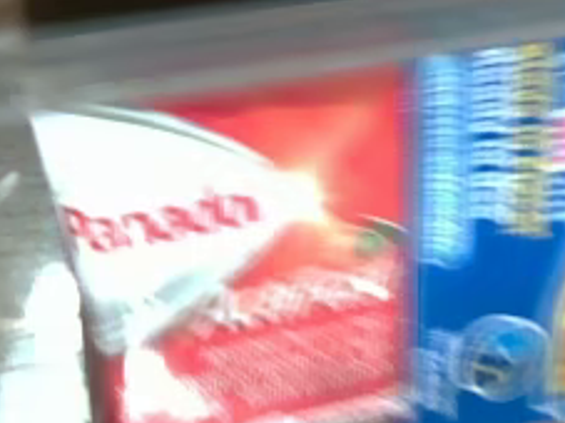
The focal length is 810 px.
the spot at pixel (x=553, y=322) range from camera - 19.6 cm
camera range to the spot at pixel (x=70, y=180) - 14.4 cm
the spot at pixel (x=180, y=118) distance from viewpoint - 14.6 cm
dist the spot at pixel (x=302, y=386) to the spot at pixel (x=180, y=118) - 6.6 cm
